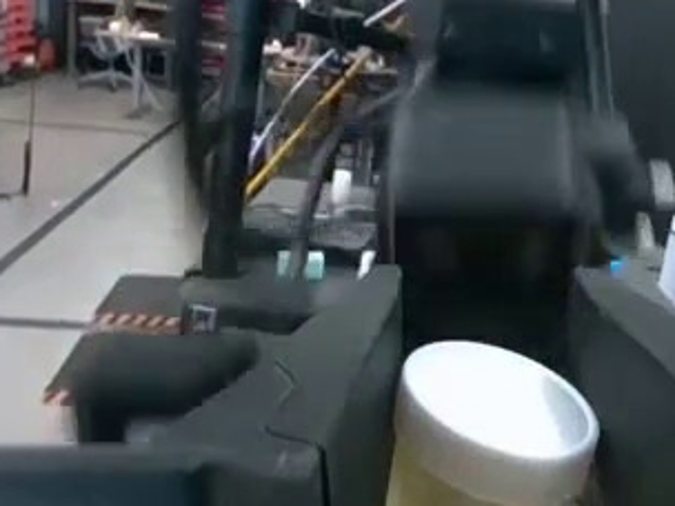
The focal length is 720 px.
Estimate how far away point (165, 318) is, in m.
2.86
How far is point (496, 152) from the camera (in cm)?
16.1
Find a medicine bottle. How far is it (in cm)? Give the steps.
Pixel: (482, 442)
Edges: (394, 449), (588, 472)
Span in pixels = √((588 − 394)² + (472 − 449)²) = 195 px
Real span ≈ 2.4 cm
Depth = focal length × real span / span in pixels = 720 × 2.4 / 195 = 8.9 cm
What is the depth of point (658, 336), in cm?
8.0
